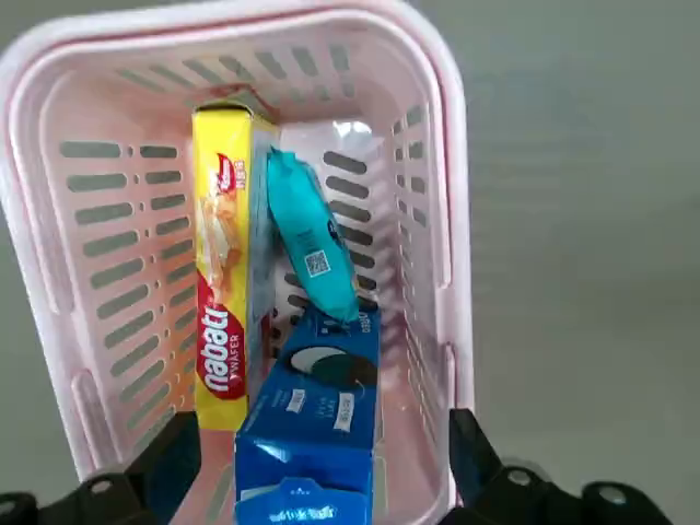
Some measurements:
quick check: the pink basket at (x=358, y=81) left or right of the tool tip right
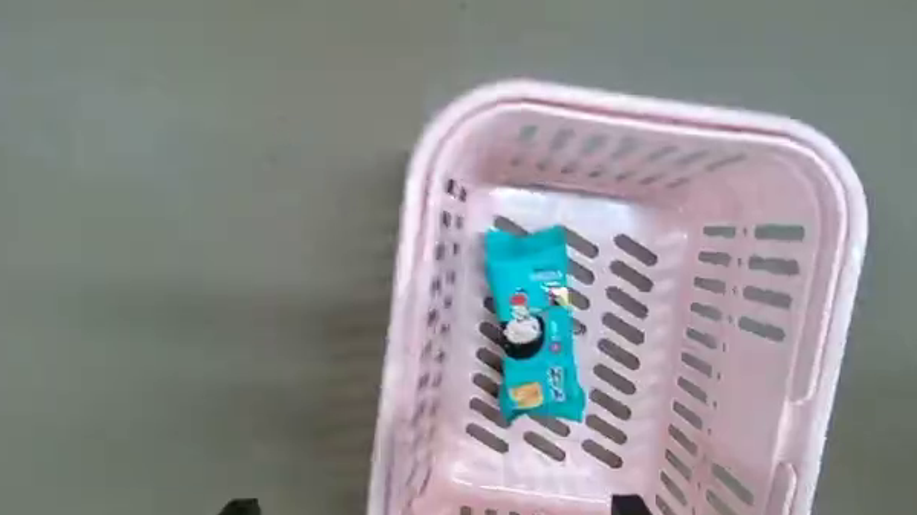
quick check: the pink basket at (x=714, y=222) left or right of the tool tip right
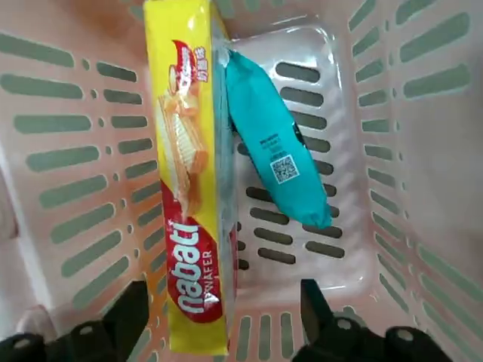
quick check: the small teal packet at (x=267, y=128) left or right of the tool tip right
